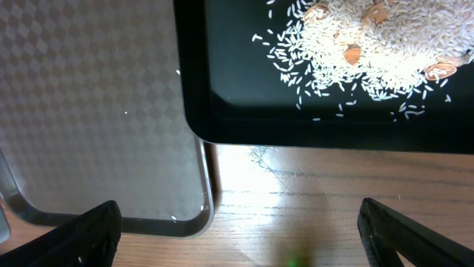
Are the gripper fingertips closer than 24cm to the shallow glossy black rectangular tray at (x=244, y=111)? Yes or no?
Yes

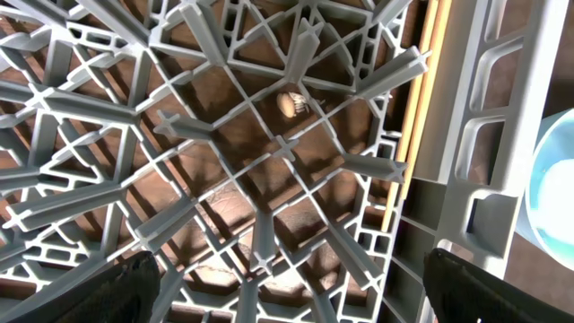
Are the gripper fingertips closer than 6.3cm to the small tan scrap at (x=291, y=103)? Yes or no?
No

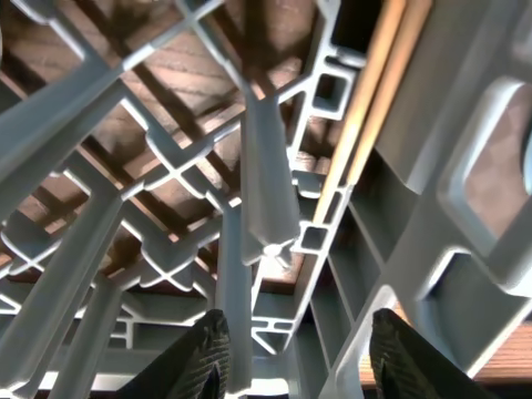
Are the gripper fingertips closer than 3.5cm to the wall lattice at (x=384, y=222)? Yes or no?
No

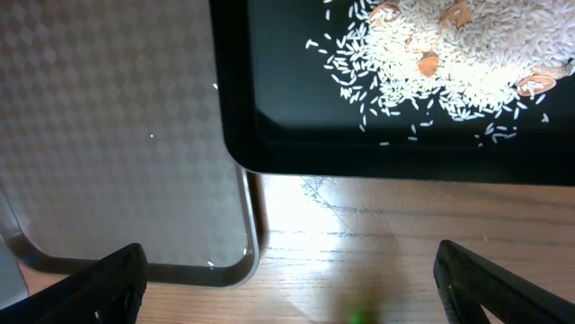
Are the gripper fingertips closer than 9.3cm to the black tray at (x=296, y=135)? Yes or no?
No

